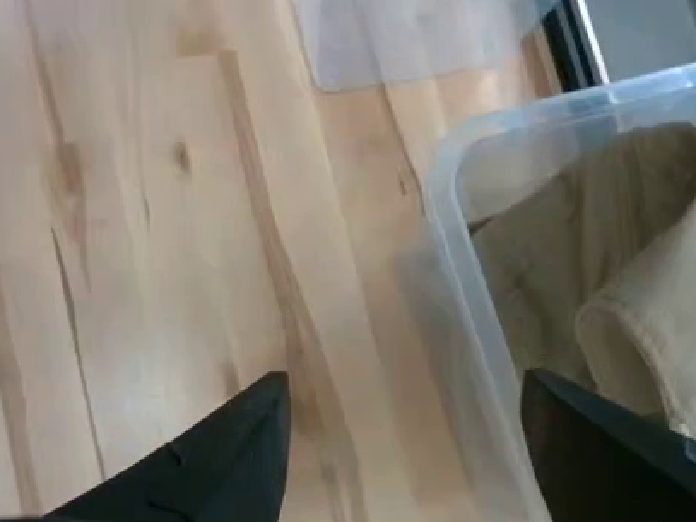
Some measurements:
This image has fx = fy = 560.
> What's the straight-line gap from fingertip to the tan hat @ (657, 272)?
0.099 m
